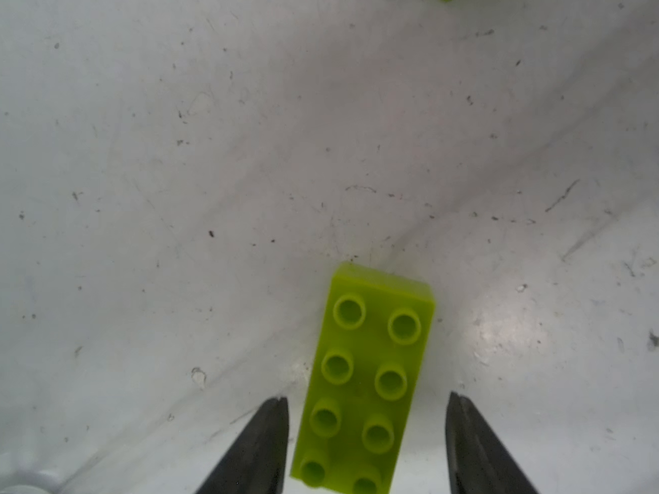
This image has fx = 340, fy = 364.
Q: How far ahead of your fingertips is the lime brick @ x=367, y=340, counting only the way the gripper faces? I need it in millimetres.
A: The lime brick @ x=367, y=340 is 10 mm ahead.
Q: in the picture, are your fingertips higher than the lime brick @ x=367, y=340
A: No.
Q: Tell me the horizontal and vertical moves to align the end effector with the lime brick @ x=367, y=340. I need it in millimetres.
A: Move 1 mm to the left and 17 mm up to align with the lime brick @ x=367, y=340.
